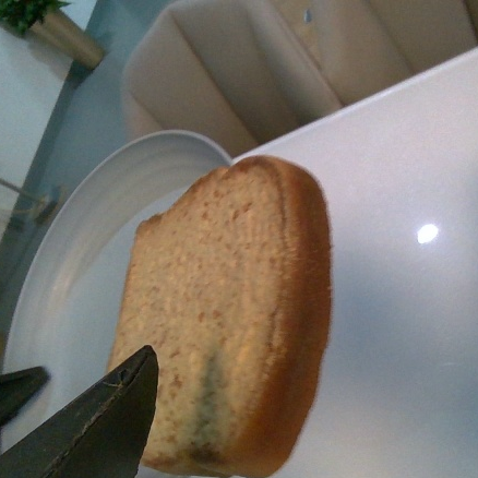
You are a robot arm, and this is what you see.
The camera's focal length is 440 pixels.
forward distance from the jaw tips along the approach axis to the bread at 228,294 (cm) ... 3.9
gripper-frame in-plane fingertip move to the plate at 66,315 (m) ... 0.164 left and 0.102 down
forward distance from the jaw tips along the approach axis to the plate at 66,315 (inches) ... 6.1
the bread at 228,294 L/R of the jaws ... left
